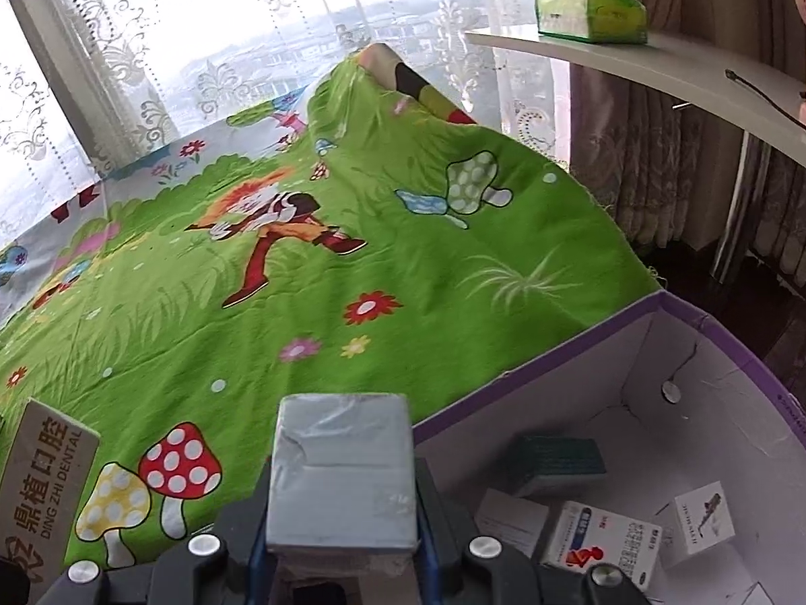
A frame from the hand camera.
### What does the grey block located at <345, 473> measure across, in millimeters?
approximately 33 millimeters

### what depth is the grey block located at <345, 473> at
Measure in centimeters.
approximately 9 centimeters

